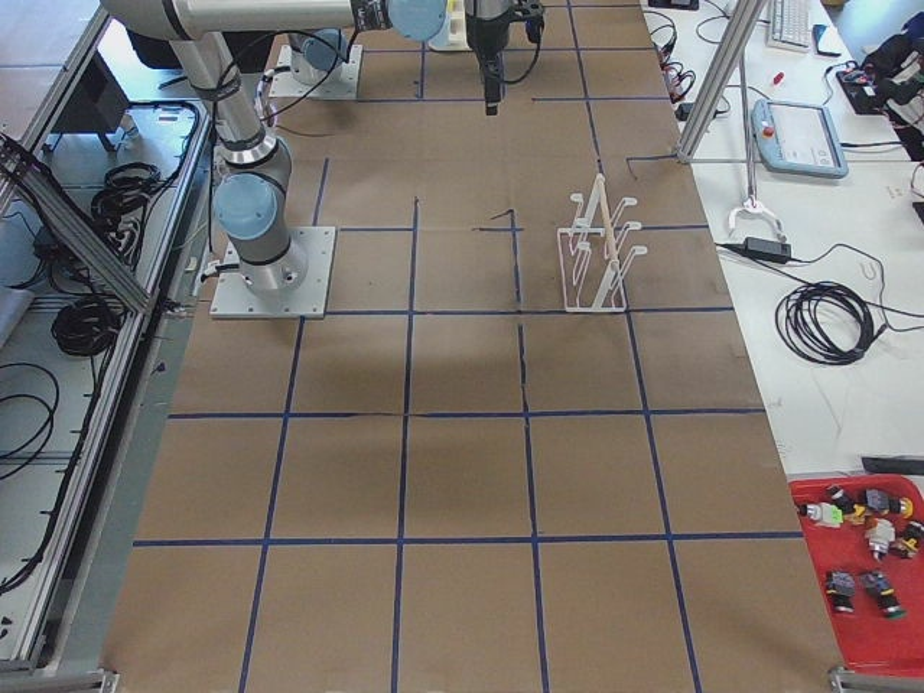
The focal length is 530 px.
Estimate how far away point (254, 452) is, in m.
1.03
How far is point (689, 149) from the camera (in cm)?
136.5
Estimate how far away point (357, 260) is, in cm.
125.6
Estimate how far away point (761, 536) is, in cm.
94.1
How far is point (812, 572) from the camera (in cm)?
91.6
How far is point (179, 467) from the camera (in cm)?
101.4
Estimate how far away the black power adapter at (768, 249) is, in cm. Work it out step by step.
Actual size ≈ 11.7 cm
Endpoints: (743, 246), (792, 252)
Size in the image = sqrt((792 - 743)^2 + (252 - 246)^2) = 49 px
Distance = focal length * actual size / size in the image = 530 * 11.7 / 49 = 126.6 cm
